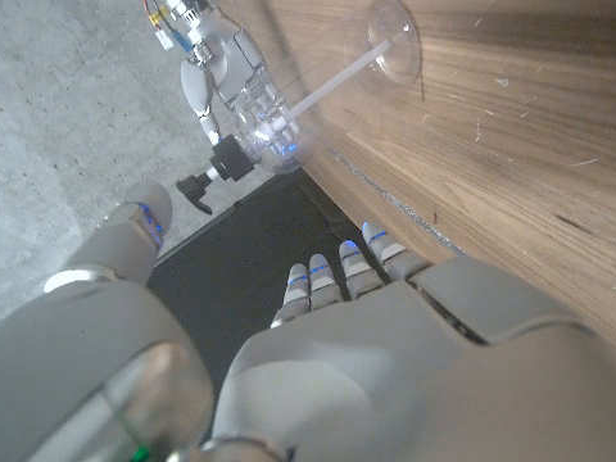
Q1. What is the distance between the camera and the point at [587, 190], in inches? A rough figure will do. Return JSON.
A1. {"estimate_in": 6}

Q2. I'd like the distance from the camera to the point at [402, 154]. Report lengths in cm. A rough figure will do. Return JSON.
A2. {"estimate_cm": 33}

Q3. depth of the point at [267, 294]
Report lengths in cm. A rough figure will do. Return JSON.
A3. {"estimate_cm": 79}

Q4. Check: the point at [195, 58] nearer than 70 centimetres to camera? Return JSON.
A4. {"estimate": true}

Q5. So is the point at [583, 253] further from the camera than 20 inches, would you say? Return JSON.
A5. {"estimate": false}

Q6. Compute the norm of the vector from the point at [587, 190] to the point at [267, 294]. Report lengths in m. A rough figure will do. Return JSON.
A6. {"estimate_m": 0.71}

